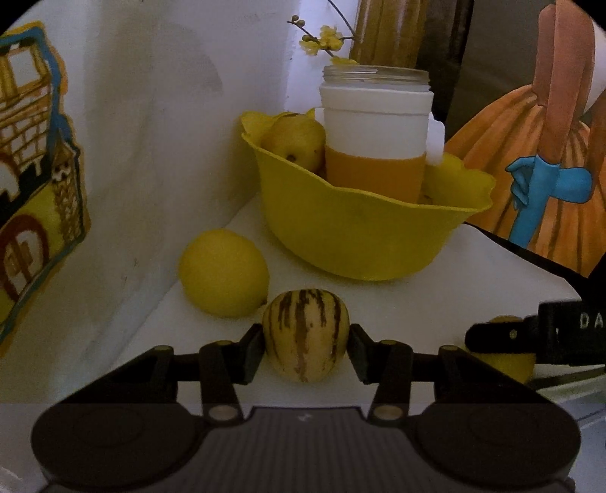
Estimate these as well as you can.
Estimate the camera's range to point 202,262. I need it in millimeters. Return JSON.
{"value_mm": 159}
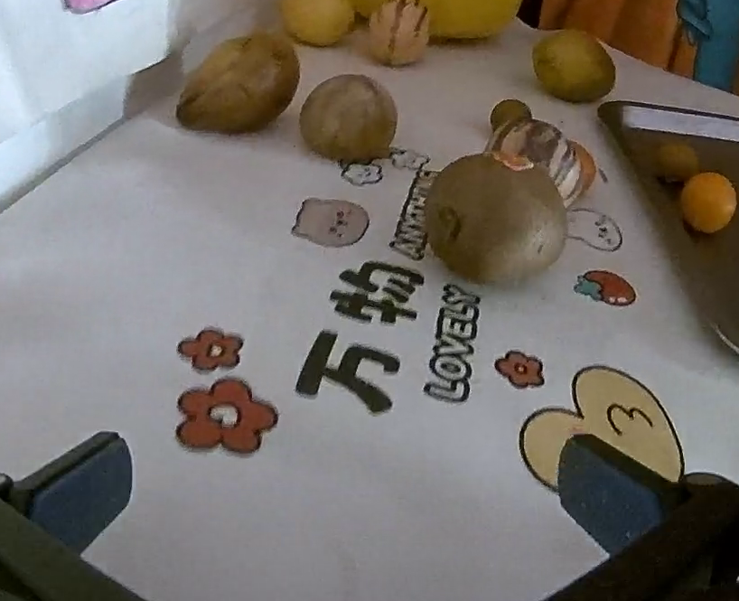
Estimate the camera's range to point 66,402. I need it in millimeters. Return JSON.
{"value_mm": 192}
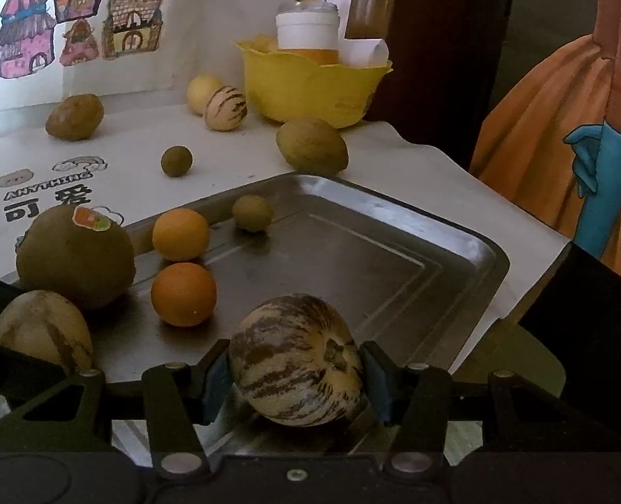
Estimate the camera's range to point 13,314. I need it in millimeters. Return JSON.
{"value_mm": 123}
